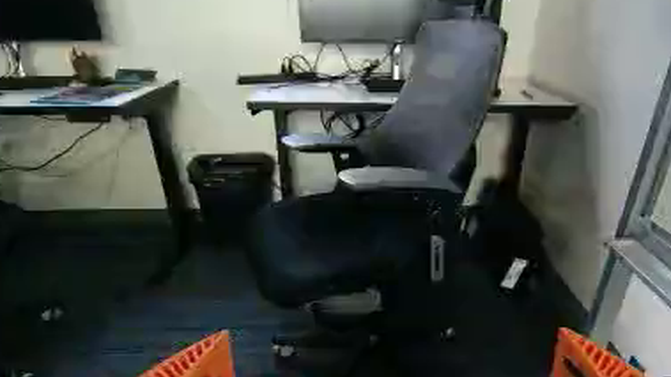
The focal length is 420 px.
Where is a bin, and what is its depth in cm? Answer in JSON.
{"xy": [232, 193], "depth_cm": 197.5}
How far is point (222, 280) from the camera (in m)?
1.84
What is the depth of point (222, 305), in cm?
168.9
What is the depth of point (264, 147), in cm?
213.1
